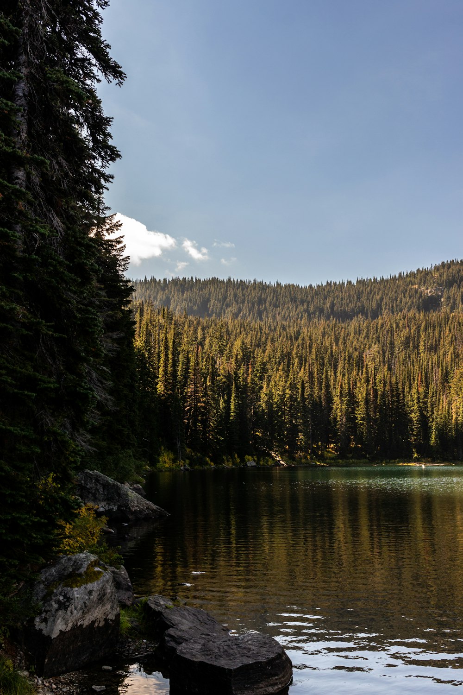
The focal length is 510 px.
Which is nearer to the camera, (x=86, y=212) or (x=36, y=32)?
(x=36, y=32)

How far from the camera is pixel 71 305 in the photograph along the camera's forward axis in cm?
1241

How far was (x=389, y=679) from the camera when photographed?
11422 mm

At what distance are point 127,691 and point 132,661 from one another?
152 cm

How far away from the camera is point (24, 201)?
11.5 metres

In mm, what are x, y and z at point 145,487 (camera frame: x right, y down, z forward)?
(-9242, 14991, 54531)

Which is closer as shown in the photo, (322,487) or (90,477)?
(90,477)

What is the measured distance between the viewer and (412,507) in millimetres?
41781

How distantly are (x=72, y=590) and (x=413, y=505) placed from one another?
38.2 metres

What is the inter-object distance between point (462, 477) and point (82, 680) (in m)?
78.0

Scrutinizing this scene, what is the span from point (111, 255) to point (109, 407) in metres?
14.5

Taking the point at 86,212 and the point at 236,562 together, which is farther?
the point at 236,562

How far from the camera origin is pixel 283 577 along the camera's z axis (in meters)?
20.3

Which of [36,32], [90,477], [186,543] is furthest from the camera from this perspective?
[90,477]

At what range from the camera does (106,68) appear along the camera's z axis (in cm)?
1541

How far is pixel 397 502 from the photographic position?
44906mm

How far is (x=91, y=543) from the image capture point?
49.6 feet

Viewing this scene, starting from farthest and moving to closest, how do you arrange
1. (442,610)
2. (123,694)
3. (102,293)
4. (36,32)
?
1. (102,293)
2. (442,610)
3. (36,32)
4. (123,694)

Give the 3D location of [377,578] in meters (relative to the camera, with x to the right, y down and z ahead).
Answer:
(5.81, 9.16, 20.25)

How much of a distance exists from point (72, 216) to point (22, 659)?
1072 centimetres

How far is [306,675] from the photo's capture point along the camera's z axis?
11656 mm

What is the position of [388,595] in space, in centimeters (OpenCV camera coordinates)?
(553, 874, 1798)

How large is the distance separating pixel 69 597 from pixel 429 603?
40.0ft
